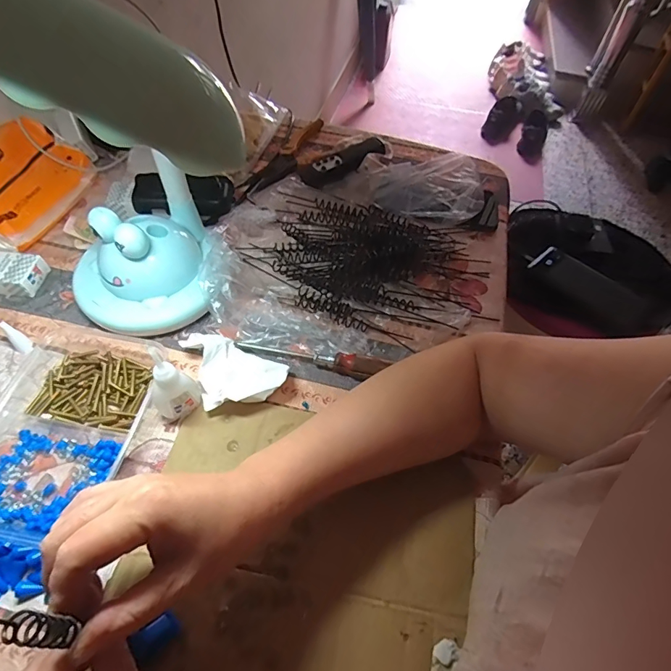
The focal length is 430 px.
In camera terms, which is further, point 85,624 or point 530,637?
point 530,637

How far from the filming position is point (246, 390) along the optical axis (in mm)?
358

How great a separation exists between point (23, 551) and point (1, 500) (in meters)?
0.05

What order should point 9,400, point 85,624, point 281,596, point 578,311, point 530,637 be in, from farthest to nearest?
1. point 578,311
2. point 9,400
3. point 281,596
4. point 530,637
5. point 85,624

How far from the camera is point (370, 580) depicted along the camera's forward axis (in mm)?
308

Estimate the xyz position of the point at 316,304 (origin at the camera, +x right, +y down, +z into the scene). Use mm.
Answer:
(-20, -32, 444)

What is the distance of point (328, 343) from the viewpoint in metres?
0.41

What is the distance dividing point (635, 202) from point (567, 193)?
32.5 centimetres

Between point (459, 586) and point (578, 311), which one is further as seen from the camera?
point (578, 311)

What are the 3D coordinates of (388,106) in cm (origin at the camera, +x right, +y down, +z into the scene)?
(29.4, -126.1, 238.3)

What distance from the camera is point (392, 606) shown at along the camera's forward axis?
298 mm

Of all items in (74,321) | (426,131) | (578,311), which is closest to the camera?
(74,321)

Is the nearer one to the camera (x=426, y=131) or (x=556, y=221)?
(x=556, y=221)

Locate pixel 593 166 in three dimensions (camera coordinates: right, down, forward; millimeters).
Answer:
(1222, -802, 2049)

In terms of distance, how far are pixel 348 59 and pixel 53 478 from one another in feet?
7.99

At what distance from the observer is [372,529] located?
328mm

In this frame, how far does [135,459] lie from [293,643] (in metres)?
0.18

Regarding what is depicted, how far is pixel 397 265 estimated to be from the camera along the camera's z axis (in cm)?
47.1

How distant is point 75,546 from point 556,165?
2381mm

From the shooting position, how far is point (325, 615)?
11.50 inches

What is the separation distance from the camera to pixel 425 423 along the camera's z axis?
1.024 feet

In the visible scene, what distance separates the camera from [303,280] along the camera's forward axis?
0.45 metres
